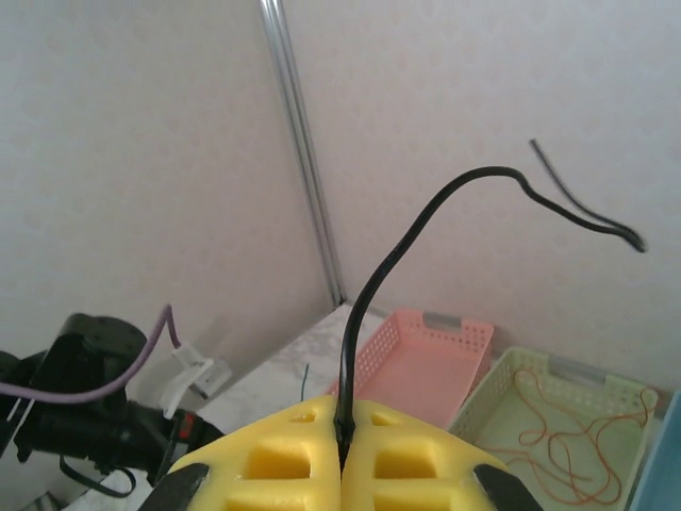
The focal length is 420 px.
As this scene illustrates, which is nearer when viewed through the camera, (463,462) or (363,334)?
(463,462)

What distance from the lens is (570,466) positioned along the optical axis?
585 mm

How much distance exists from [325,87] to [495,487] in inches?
34.42

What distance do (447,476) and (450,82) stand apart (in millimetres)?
672

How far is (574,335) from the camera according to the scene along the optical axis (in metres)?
0.703

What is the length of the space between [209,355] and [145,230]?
0.310m

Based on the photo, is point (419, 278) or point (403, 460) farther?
point (419, 278)

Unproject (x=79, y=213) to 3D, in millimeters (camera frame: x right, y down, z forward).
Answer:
(-425, -74, 677)

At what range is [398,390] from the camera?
780 millimetres

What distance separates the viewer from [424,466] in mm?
72

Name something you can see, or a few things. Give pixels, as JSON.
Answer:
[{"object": "black cable", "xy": [404, 240]}]

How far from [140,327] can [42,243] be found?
227 millimetres

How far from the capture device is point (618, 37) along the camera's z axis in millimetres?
475

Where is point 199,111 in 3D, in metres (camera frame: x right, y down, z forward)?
(-0.266, -0.278, 0.788)

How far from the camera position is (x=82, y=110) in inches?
25.61

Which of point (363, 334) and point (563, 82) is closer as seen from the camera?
point (563, 82)

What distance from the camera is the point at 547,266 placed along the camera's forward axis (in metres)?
0.676

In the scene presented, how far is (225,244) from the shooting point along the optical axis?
0.887m
